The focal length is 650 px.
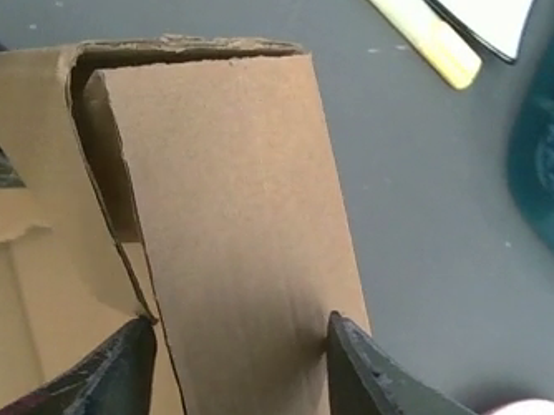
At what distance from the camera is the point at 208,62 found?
0.436 feet

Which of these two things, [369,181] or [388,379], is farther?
[369,181]

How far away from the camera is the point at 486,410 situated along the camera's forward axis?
0.442 meters

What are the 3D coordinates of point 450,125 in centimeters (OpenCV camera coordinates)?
(11.2, -5.3, 42.7)

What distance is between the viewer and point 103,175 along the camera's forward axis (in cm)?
12.7

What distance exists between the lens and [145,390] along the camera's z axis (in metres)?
0.133

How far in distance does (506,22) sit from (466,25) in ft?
0.120

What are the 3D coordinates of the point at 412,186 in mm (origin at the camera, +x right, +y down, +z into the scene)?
(84, -13, 409)

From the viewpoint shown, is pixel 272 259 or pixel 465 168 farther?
pixel 465 168

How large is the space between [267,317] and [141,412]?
32mm

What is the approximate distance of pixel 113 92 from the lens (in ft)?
0.387

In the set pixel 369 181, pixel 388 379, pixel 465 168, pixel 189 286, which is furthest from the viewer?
pixel 465 168

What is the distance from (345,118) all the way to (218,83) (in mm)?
255

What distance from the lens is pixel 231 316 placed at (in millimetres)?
131

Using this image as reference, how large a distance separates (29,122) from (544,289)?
432 millimetres

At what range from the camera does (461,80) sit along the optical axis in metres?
0.416

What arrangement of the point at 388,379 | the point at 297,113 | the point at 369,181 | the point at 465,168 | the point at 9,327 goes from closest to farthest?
1. the point at 388,379
2. the point at 297,113
3. the point at 9,327
4. the point at 369,181
5. the point at 465,168

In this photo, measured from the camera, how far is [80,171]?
126 mm

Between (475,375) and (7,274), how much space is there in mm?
309

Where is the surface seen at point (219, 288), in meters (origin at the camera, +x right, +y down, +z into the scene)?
(-0.012, 0.016, 0.130)

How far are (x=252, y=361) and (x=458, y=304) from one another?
32.2 centimetres

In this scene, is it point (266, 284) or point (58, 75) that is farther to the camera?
point (266, 284)

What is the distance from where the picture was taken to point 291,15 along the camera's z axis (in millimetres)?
363
